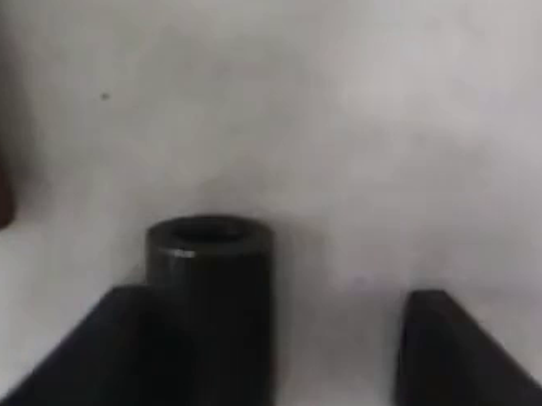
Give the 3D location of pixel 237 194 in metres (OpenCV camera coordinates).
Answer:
(-0.005, -0.001, 0.116)

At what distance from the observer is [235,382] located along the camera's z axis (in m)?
0.108

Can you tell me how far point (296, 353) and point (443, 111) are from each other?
4.2 centimetres

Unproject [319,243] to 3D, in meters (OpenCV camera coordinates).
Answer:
(0.007, 0.006, 0.118)

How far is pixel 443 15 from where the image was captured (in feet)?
0.363

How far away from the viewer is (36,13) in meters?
0.108

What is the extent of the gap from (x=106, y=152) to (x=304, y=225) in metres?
0.030

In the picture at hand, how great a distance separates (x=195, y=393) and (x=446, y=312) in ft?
0.114

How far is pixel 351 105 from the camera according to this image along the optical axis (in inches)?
4.46

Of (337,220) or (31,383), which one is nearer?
(31,383)

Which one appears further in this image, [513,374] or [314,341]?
[314,341]

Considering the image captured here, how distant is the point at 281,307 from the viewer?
12.1 centimetres

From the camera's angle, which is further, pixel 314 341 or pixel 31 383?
pixel 314 341

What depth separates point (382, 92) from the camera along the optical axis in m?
0.113

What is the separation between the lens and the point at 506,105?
11.4 centimetres

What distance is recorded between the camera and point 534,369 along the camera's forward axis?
0.125 metres

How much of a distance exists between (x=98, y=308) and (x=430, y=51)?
5.7cm

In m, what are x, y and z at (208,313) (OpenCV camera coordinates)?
(-0.008, 0.014, 0.104)

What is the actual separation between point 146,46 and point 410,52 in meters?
0.037

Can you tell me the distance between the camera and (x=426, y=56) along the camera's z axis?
0.112 meters

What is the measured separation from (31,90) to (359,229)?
0.051 m
